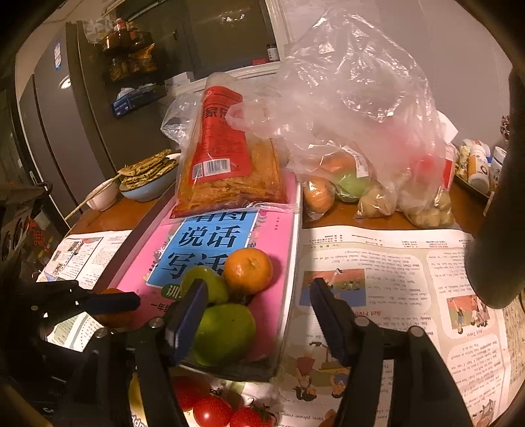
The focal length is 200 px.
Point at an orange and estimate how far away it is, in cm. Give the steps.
Location: (248, 270)
Edge pixels: (223, 270), (272, 270)
Apparent size = 272 - 223 = 49 px
True size ≈ 4.2 cm
Depth = focal length × true size / apparent size = 200 × 4.2 / 49 = 17.1 cm
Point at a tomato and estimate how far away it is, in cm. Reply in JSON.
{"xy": [188, 390], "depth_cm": 10.6}
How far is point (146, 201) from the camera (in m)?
0.409
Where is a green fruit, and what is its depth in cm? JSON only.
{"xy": [225, 334], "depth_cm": 11.8}
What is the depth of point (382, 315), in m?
0.140
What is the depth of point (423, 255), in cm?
17.3
